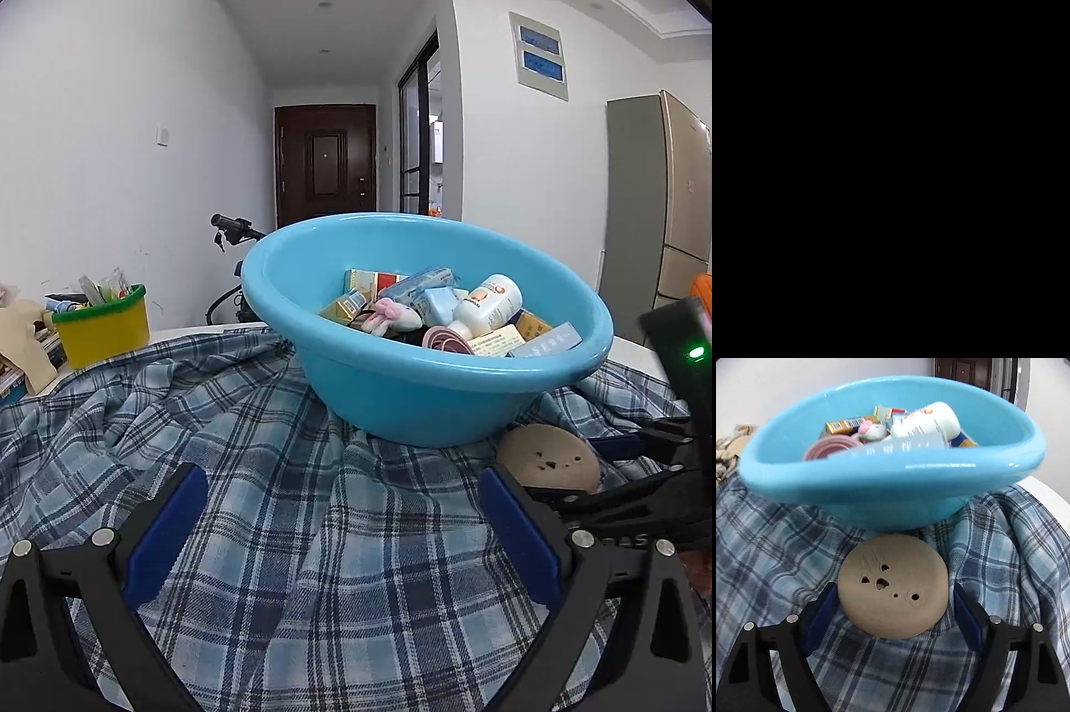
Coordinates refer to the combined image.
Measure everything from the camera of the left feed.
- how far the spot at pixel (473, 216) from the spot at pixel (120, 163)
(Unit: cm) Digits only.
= 145.3
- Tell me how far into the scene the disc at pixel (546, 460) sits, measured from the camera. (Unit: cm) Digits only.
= 19.5
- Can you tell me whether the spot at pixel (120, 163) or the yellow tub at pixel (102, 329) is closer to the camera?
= yellow tub at pixel (102, 329)
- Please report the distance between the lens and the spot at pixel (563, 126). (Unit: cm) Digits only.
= 118.8
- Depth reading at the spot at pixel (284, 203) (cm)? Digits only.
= 372.0
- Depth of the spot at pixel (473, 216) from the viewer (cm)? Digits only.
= 142.2
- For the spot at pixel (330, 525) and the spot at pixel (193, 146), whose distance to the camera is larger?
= spot at pixel (193, 146)
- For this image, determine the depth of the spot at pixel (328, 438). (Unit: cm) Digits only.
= 25.6
